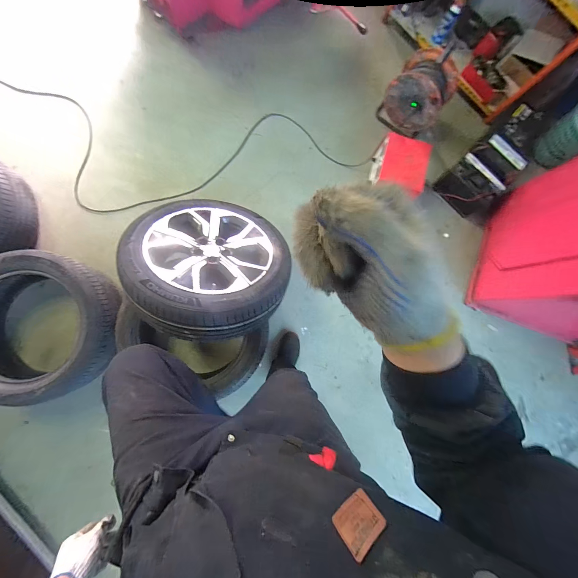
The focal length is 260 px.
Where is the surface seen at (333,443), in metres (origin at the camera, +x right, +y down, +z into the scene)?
(0.094, 0.323, 0.552)

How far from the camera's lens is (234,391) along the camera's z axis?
4.015 feet

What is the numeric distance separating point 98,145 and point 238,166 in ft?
2.595

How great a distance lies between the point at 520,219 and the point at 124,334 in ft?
6.592

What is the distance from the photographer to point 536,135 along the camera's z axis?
5.270 ft

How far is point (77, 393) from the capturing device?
160.4cm

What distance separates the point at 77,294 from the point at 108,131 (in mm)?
960

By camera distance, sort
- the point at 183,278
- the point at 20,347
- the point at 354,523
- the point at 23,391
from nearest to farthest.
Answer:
the point at 354,523 → the point at 183,278 → the point at 23,391 → the point at 20,347

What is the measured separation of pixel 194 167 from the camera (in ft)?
5.100

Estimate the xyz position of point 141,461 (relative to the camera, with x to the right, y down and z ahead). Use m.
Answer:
(-0.261, 0.305, 0.466)

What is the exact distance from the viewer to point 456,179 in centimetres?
144.7

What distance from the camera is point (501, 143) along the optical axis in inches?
55.59

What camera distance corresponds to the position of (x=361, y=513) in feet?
0.712

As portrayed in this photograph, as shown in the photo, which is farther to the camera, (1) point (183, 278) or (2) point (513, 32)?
(2) point (513, 32)

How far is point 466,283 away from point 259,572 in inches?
71.55

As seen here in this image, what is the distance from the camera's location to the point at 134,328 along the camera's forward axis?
122.2 centimetres

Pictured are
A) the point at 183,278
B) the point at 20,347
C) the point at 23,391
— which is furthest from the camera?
the point at 20,347

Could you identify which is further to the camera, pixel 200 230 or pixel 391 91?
pixel 391 91

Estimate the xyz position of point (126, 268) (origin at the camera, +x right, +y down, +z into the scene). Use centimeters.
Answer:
(-57.1, -7.2, 92.7)

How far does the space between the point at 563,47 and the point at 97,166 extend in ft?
8.088

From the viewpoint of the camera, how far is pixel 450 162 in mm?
1656

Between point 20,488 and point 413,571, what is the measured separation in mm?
2132

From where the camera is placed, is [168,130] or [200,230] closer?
[200,230]
